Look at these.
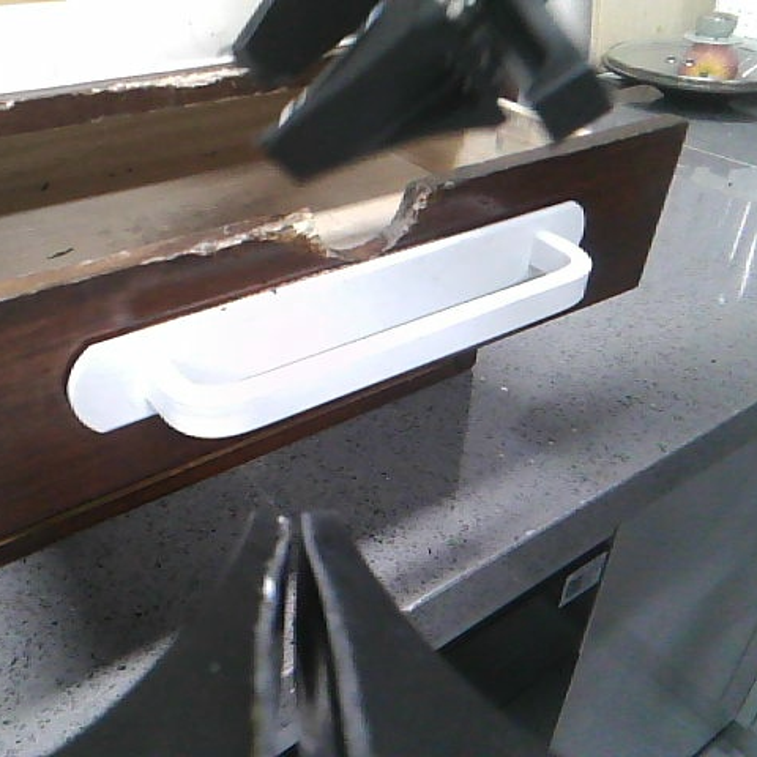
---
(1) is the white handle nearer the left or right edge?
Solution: left
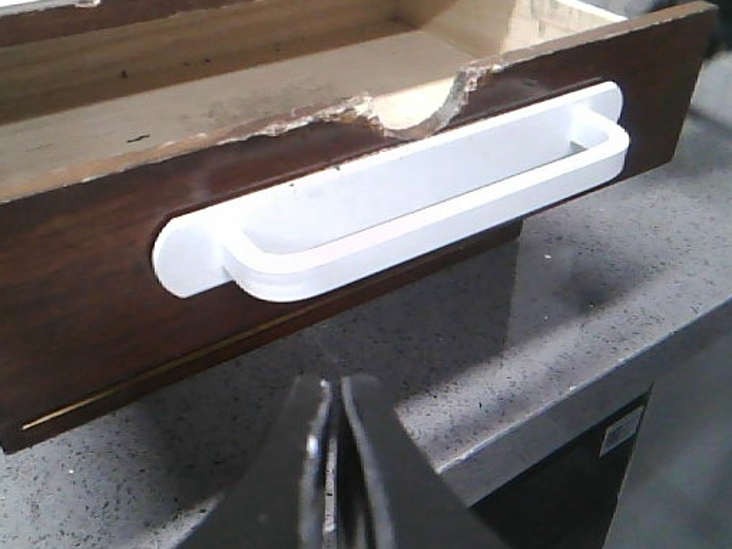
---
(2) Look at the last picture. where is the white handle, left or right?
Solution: right
